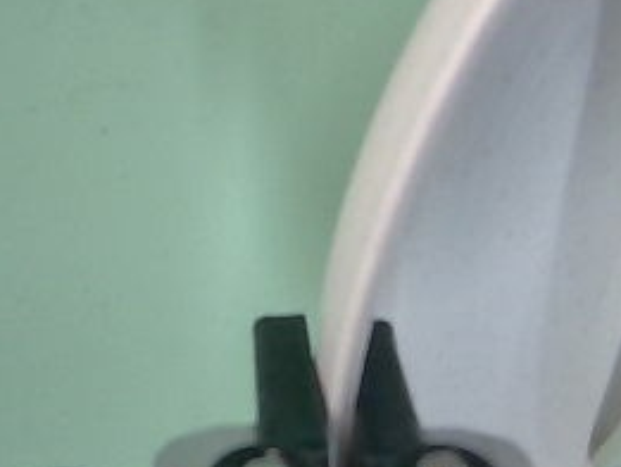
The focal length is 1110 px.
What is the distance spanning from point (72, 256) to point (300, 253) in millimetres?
50

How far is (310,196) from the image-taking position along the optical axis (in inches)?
9.05

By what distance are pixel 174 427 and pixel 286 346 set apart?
0.098 m

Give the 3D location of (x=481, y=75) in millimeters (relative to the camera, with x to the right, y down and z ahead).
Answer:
(24, -22, 157)

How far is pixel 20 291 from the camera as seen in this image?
0.205 meters

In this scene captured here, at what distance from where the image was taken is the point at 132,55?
19.7 cm

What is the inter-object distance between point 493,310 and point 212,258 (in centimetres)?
6.3

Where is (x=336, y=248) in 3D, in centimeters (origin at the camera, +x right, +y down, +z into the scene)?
(0.3, 0.2, 14.3)

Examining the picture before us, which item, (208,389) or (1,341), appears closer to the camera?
(1,341)

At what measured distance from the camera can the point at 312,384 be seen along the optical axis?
0.448ft

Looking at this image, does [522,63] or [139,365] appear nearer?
[522,63]

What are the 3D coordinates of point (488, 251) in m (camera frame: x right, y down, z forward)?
(0.028, 0.003, 0.178)

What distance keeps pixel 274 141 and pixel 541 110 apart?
0.215 ft

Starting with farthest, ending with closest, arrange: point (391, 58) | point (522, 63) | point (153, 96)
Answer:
point (391, 58), point (153, 96), point (522, 63)

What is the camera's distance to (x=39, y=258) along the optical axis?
20.4 centimetres

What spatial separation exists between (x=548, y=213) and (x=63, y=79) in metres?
0.086

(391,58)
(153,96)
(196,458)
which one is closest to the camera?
(196,458)

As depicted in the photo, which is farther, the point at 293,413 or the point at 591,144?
the point at 591,144

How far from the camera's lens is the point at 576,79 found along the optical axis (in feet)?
0.564

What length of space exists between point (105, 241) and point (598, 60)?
0.095 m

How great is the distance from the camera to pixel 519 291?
18.8 cm

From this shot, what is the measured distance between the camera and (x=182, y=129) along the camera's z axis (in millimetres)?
209

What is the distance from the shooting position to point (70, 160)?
0.199 m
